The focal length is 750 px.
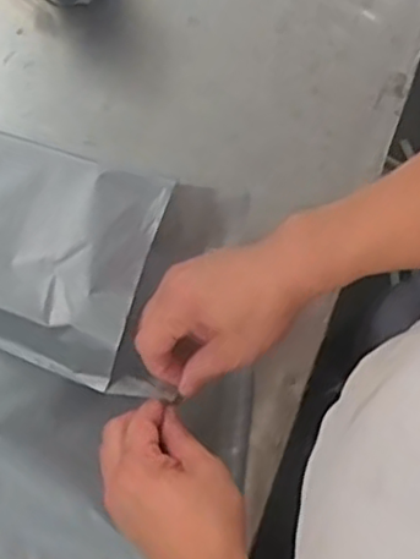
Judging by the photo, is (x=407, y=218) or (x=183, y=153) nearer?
(x=407, y=218)

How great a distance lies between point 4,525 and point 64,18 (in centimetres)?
46.3

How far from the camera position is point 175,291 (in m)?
0.528

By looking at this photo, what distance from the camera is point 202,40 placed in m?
0.710

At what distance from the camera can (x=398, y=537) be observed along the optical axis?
0.338m

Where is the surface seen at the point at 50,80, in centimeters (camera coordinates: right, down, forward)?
(-15.0, -18.9, 69.5)

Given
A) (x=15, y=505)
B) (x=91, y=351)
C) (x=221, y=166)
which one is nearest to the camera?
(x=91, y=351)

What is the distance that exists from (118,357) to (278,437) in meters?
0.155

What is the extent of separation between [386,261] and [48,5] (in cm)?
44.0

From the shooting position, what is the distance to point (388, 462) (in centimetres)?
36.6

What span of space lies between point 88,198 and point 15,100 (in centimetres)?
19.2

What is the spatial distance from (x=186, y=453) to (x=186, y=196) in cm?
20.4

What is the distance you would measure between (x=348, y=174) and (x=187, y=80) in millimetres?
176

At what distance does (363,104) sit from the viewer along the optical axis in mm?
699

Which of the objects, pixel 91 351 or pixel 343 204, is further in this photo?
pixel 91 351

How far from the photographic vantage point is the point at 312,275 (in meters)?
0.510

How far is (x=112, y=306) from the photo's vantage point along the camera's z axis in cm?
54.9

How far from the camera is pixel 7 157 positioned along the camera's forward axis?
0.558 m

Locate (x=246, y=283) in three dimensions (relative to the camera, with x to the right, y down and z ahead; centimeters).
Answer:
(2.5, 0.2, 51.7)

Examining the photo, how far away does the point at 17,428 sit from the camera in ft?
1.982

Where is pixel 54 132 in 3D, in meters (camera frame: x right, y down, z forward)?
(-0.144, -0.136, 0.682)

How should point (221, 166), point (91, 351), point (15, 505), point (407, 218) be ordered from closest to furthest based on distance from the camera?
point (407, 218) → point (91, 351) → point (15, 505) → point (221, 166)

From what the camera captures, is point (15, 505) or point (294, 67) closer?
point (15, 505)
